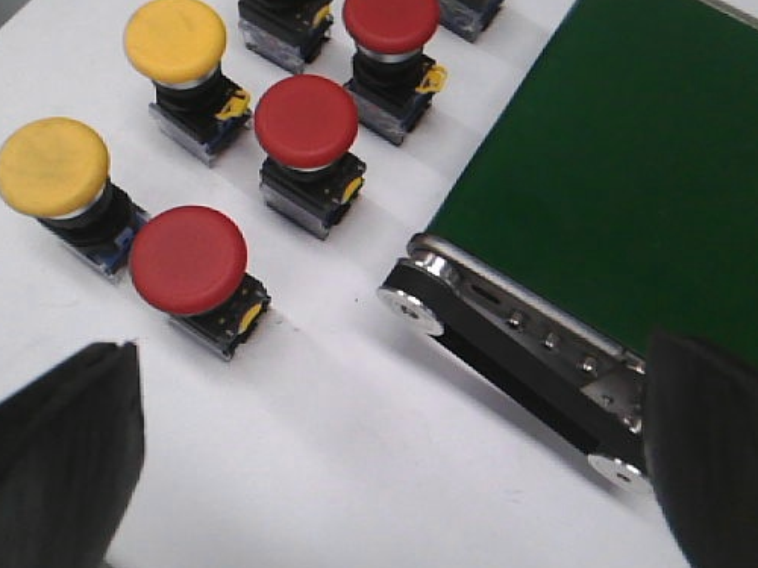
> In a y-up frame laid over the photo, is the y component of the offset vector from the red button at pixel (187,261) toward the yellow button at pixel (52,162) positive or negative?
a. positive
b. negative
a. positive
> If a robot asked for the item further right, in the camera's view, chose wrongly, which did it take, the yellow button at pixel (52,162) or the red button at pixel (187,261)?
a. the yellow button
b. the red button
a. the yellow button
> After rotating the image a quarter turn to the right, would the red button at pixel (187,261) sit above or below the yellow button at pixel (52,162)?
a. below
b. above
a. below
